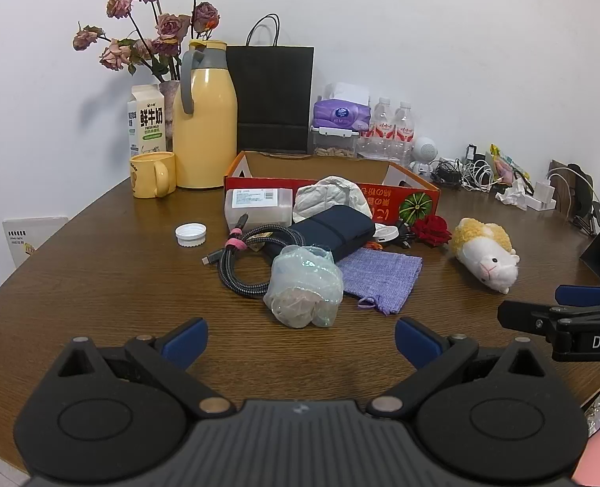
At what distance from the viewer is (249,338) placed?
0.226 m

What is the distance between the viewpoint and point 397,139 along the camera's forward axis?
0.766 metres

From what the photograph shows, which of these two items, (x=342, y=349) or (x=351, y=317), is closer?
(x=342, y=349)

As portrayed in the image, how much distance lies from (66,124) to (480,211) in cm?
121.0

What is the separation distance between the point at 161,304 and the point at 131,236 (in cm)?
17.4

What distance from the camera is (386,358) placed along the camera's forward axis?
0.212 m

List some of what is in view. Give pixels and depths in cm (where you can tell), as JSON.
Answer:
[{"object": "braided cable", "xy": [245, 258]}, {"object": "yellow thermos", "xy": [204, 117], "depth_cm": 50.6}, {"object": "dark blue case", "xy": [336, 235], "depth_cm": 32.9}, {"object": "plush sheep", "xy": [487, 254], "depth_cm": 29.7}, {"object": "open red cardboard box", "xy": [416, 199], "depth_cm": 42.1}, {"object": "white cap", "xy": [190, 235], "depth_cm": 34.6}]

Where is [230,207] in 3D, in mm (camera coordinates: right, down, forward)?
(-84, -43, 344)

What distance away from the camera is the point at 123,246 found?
0.344 metres

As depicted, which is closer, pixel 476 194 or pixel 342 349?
pixel 342 349

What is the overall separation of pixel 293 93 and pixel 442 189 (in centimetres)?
46.8

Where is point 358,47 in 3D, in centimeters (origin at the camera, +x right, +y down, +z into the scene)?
(16.3, -55.1, 68.2)

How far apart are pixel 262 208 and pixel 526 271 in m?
0.401

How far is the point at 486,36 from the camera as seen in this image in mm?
655

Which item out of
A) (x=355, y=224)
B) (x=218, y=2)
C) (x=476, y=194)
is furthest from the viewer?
(x=476, y=194)

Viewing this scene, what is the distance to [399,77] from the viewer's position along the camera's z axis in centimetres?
72.8

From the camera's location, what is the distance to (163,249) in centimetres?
34.4

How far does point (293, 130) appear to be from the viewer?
67.1 cm
